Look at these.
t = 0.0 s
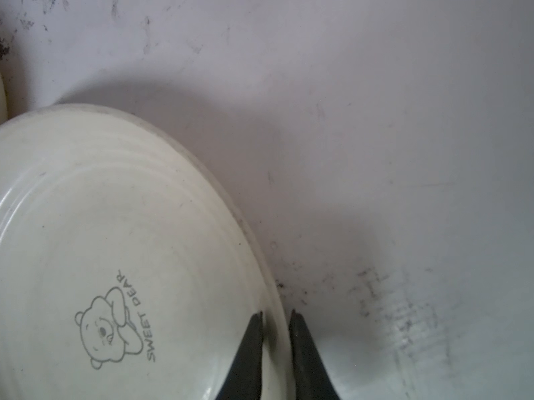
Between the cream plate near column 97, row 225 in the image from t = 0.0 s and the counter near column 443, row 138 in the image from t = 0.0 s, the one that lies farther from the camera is the cream plate.
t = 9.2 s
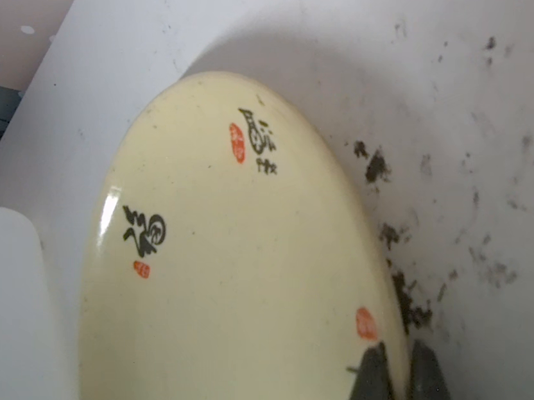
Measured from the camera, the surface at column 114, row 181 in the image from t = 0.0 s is 11.5 centimetres away.
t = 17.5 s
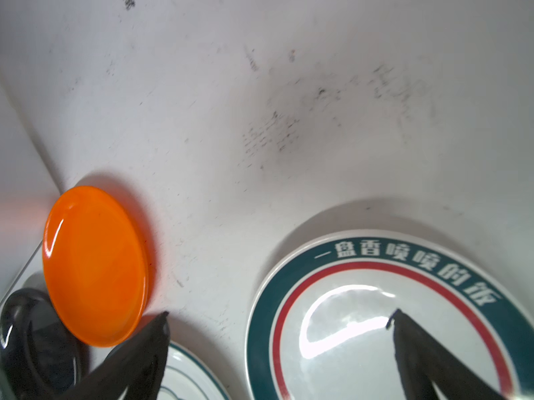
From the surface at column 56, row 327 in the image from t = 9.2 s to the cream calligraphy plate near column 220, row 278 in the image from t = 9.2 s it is 15.3 centimetres.
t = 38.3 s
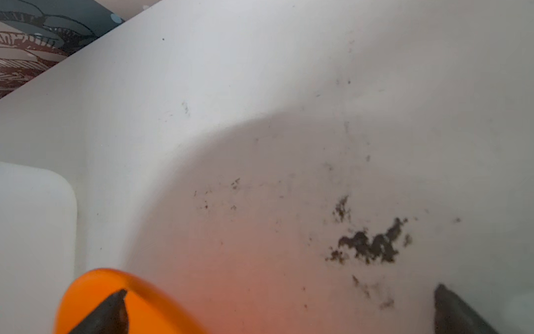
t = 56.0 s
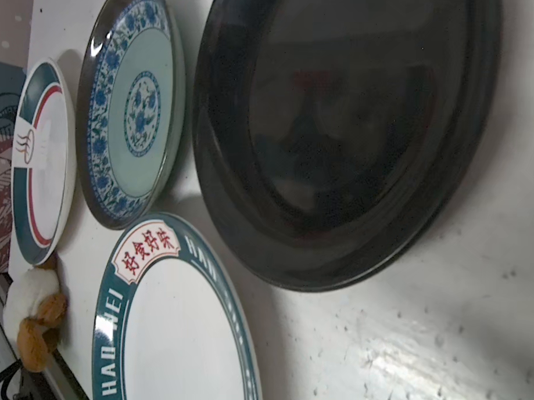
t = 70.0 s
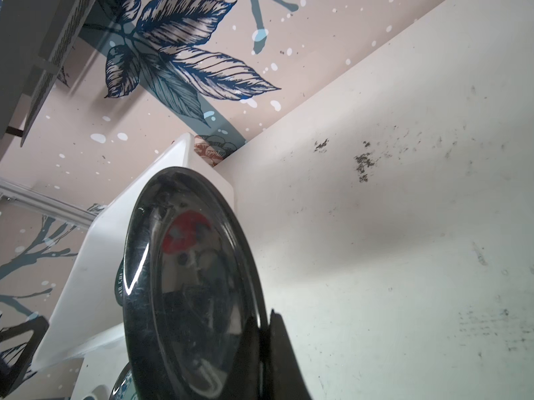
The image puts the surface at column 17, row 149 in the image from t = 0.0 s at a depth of 12.1 centimetres.
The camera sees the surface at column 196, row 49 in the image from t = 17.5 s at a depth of 19.3 centimetres.
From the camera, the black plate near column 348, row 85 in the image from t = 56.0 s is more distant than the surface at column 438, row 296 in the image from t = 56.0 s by 2.8 centimetres.
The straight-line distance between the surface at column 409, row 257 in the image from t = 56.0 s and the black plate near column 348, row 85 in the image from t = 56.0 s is 6.5 centimetres.
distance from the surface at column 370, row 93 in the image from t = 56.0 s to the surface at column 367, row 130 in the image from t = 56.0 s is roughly 1.3 centimetres
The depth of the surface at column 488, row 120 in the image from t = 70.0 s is 25.3 centimetres.
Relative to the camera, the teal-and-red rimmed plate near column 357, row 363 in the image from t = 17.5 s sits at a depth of 15.8 centimetres.
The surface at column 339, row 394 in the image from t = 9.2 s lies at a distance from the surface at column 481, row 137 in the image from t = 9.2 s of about 6.8 centimetres.
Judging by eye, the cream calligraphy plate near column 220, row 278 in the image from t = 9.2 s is 14.9 centimetres from the camera.
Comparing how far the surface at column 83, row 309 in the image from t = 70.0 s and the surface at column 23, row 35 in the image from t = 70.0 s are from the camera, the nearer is the surface at column 23, row 35 in the image from t = 70.0 s.
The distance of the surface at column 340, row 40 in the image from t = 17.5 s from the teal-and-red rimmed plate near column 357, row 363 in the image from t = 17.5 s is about 21.3 centimetres.
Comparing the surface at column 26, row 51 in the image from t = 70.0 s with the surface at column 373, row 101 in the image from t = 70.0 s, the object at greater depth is the surface at column 373, row 101 in the image from t = 70.0 s.
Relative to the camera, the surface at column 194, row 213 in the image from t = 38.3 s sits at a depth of 16.8 centimetres.
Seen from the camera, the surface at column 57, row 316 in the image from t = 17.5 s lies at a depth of 27.5 centimetres.
